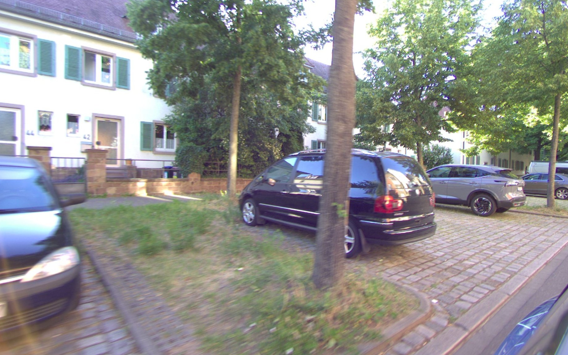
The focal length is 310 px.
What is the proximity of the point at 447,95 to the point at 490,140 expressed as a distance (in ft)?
43.2

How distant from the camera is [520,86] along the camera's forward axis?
1109 centimetres

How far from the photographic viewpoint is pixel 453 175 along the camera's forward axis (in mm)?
10661

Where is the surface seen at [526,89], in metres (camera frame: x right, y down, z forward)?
(8.69, -3.04, 10.95)

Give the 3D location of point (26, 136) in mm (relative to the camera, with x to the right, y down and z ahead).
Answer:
(-10046, -1538, 11820)

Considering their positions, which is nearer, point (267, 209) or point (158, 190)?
point (267, 209)

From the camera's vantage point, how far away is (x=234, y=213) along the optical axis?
7.57 metres

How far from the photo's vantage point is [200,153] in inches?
472

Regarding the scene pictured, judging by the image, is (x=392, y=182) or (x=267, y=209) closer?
(x=392, y=182)

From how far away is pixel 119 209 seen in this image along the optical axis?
695 cm

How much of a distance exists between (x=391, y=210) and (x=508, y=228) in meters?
5.37

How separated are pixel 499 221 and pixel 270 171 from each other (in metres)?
6.71

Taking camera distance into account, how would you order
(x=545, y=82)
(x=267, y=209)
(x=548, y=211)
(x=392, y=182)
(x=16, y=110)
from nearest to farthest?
(x=392, y=182) < (x=267, y=209) < (x=545, y=82) < (x=548, y=211) < (x=16, y=110)

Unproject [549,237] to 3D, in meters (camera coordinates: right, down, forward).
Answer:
(5.92, 1.29, 6.86)

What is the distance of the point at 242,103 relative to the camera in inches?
379

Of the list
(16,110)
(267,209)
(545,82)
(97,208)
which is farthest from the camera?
(16,110)

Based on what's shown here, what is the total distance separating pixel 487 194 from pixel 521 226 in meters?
1.97

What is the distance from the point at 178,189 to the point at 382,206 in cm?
909

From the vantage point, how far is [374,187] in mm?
4586

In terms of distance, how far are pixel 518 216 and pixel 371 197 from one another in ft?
26.5

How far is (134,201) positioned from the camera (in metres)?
9.22

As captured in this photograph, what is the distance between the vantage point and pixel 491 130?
24920mm

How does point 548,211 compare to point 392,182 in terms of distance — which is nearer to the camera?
point 392,182
